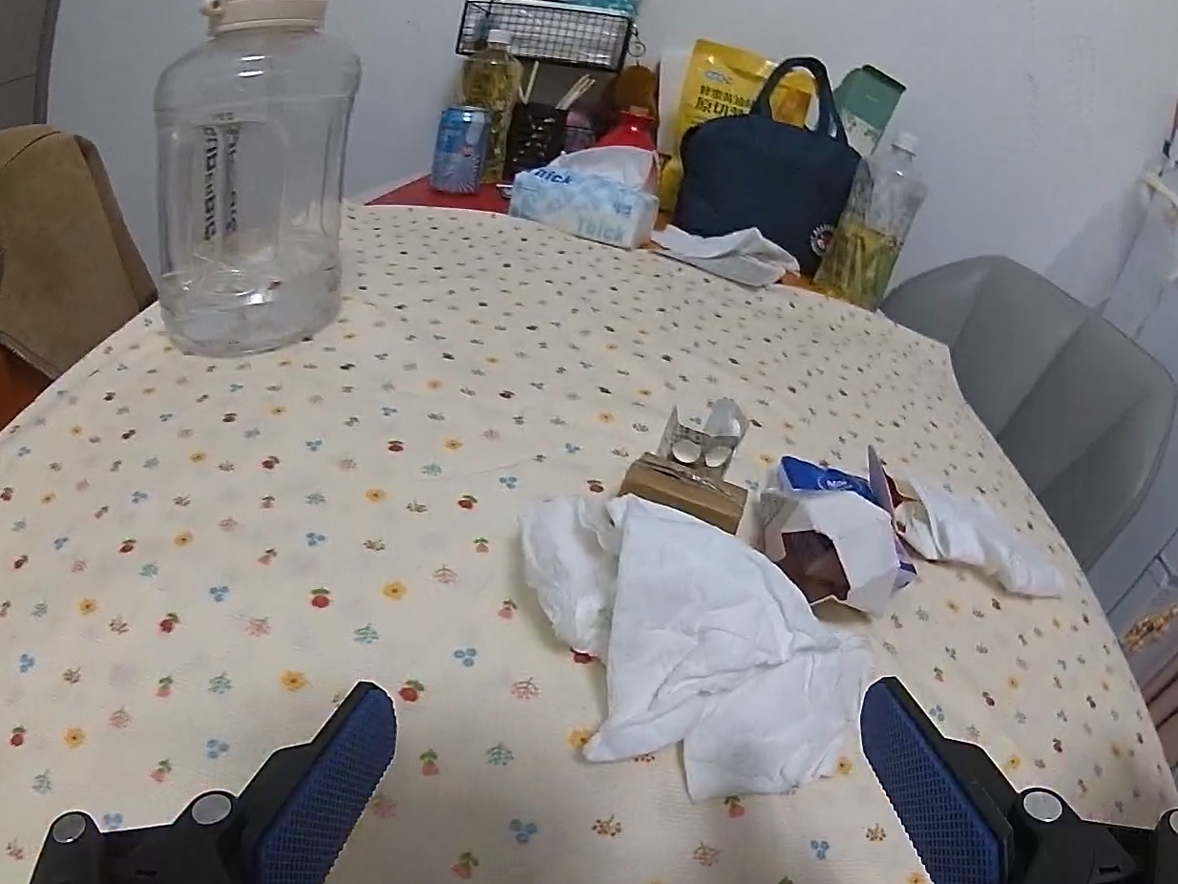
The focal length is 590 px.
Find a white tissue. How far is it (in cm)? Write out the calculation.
Location: (723, 662)
Edges: (636, 755), (723, 532)
Apparent span = √((723 − 636)² + (755 − 532)²) = 239 px
True span ≈ 7.3 cm
Depth = focal length × true span / apparent span = 590 × 7.3 / 239 = 18.0 cm
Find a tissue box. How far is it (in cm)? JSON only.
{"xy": [585, 205], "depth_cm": 50.9}
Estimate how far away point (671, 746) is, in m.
0.169
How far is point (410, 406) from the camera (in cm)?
26.3
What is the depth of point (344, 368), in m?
0.279
